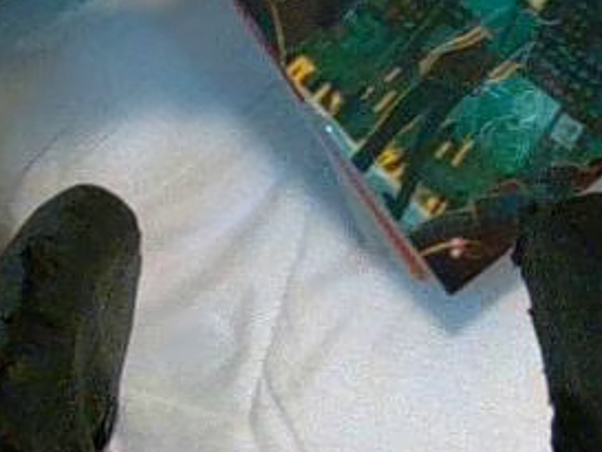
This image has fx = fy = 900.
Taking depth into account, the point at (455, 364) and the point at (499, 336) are 0.015 meters apart.
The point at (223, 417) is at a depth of 0.285 meters.
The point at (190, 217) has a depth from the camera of 0.313 meters.
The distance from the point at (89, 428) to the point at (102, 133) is 0.279 meters.
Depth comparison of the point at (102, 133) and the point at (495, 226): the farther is the point at (102, 133).
